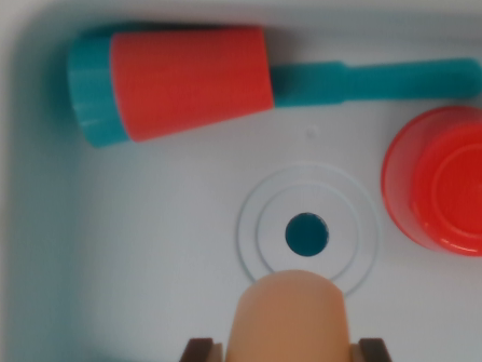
If the robot picked up the pale blue moulded plastic sink at (100, 293) and carried it over to the drain at (307, 233), would it move up or down in the image?
Answer:
Up.
To put the drain at (307, 233) where the pale blue moulded plastic sink at (100, 293) is, should it go right or left in the photo?
Answer:
Left.
Please say whether the drain at (307, 233) is narrow enough for gripper fingers that open to 0.7 cm.
Answer:
No.
